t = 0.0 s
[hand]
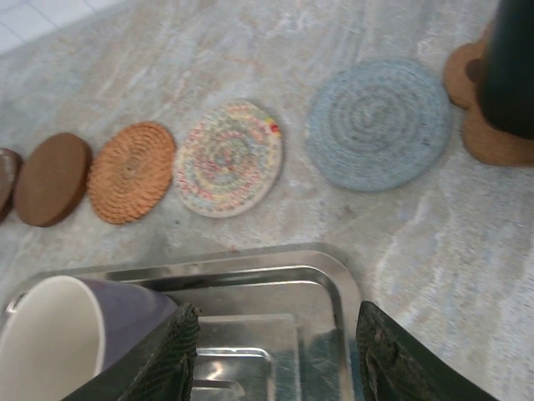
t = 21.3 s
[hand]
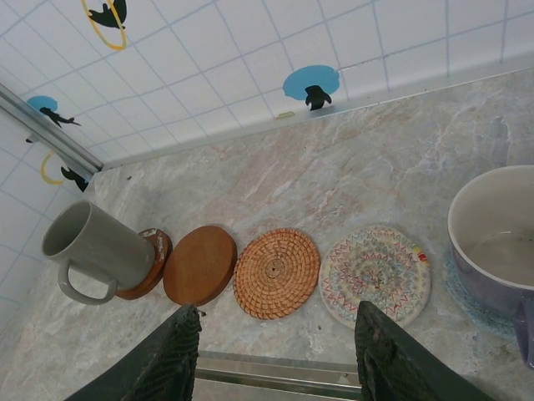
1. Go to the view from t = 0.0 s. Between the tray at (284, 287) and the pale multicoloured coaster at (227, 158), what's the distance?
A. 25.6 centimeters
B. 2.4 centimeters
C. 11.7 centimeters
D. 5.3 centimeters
C
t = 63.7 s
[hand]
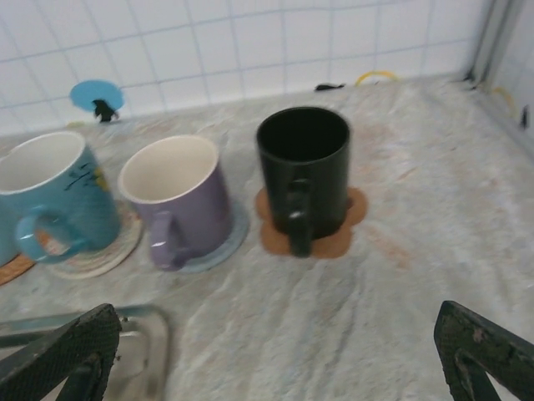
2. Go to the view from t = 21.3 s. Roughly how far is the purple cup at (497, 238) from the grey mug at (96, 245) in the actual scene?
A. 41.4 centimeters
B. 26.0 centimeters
A
